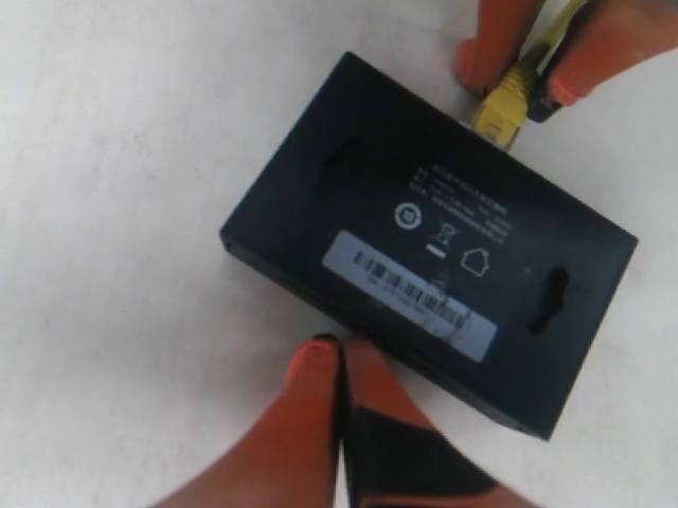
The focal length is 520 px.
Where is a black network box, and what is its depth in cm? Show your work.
Position in the image: (385, 214)
Edge pixels: (281, 146), (589, 346)
Apparent span = sqrt((589 - 281)^2 + (346 - 146)^2) = 367 px
Real span ≈ 8.2 cm
Distance from the camera = focal length * real span / apparent span = 520 * 8.2 / 367 = 11.6 cm
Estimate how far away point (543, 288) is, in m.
0.12
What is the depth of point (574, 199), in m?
0.12
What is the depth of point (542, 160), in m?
0.15
